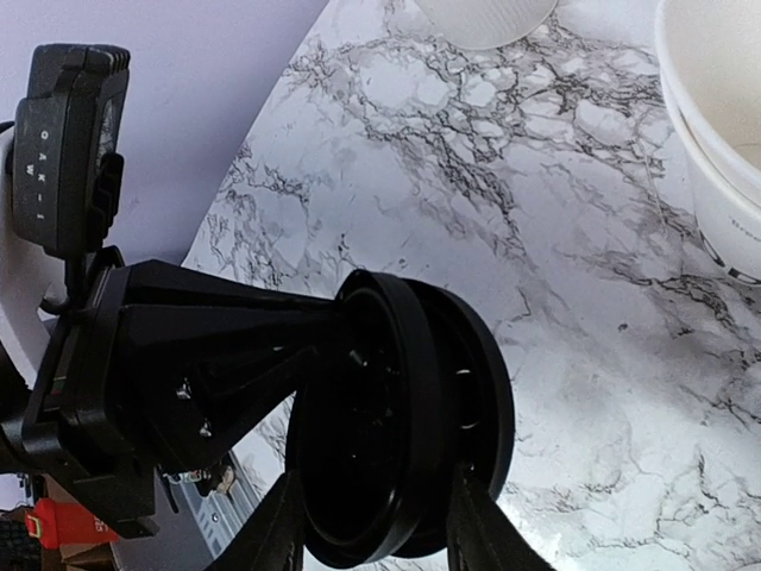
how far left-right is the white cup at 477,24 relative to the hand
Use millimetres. Right by 73 millimetres.
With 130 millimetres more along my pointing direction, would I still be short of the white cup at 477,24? Yes.
